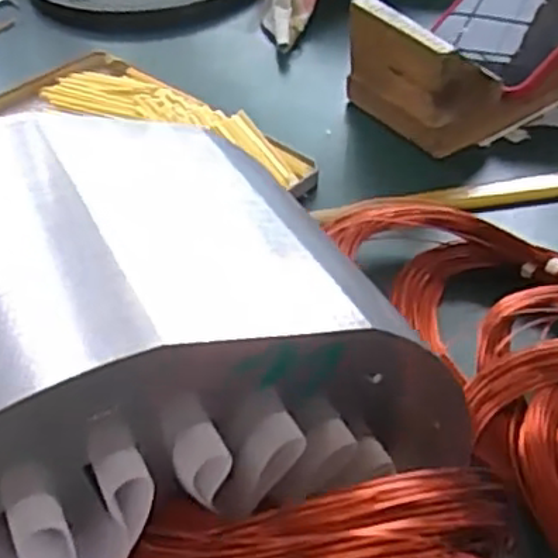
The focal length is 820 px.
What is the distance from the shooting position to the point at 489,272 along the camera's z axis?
39.0cm

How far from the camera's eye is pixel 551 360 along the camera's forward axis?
31.3 centimetres

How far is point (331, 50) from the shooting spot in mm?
579

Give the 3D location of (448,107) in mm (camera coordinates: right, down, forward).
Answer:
(93, -94, 441)

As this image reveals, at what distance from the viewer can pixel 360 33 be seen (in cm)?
47.2

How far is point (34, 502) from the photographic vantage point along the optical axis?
126mm

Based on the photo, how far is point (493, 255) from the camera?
0.383 m

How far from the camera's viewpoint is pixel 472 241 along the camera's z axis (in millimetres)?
380

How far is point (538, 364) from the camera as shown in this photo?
31.3cm

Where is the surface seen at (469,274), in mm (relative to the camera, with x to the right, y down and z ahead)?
(90, -3, 392)

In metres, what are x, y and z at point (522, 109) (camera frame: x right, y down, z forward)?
(0.142, -0.100, 0.475)

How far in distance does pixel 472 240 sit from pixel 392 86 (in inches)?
4.93

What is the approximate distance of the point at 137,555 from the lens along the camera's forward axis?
13.8cm
